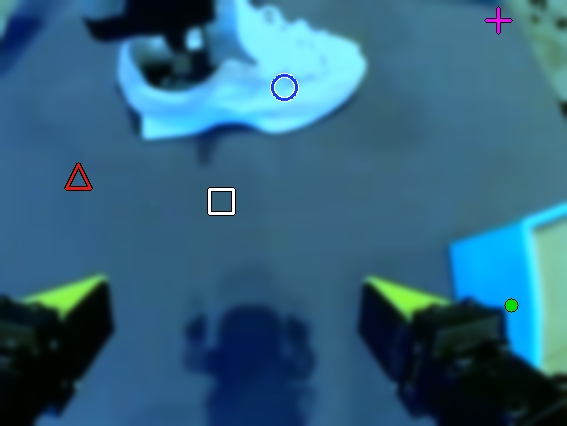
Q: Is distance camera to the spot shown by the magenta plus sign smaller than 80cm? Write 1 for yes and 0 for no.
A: 1
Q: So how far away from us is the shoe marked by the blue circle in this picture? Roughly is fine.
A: around 36cm
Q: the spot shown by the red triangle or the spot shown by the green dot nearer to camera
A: the spot shown by the green dot
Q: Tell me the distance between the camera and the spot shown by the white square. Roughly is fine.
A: around 39cm
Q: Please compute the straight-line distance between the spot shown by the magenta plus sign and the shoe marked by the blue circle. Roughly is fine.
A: around 49cm
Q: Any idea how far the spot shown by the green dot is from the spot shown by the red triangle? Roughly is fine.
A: around 50cm
